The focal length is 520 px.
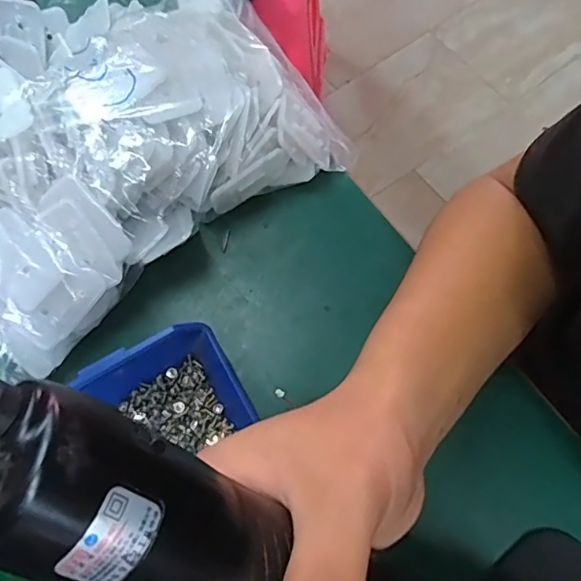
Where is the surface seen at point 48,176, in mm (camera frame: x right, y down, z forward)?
(-177, -83, 361)

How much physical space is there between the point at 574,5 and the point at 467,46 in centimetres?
33.5

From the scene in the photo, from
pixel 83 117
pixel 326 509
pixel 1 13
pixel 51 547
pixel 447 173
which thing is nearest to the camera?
pixel 51 547

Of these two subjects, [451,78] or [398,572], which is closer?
[398,572]

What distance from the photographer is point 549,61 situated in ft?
4.493

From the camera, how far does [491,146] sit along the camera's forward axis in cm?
132.1

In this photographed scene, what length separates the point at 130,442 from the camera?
0.123 m

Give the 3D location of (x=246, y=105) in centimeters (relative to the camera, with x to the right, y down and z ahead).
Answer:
(-3.2, -13.6, 37.1)

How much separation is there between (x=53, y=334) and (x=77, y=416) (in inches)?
10.96

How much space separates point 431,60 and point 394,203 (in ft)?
1.444

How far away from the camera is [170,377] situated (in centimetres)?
39.0

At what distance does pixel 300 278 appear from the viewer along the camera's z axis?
419mm

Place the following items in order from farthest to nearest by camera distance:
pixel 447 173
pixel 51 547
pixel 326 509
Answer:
pixel 447 173
pixel 326 509
pixel 51 547

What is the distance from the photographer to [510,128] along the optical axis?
133.5 cm

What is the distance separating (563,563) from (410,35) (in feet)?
4.723

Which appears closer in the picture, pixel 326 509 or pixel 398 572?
pixel 326 509

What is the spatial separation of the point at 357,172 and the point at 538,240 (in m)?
0.969

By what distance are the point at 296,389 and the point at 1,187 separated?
0.256 meters

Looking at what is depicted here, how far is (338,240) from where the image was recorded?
16.70 inches

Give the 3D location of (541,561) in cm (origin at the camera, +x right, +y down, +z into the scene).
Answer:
(15.7, 17.0, 36.5)

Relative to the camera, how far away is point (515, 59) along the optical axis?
1.367 meters

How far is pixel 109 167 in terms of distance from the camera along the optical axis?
1.134 ft

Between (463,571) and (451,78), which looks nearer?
(463,571)
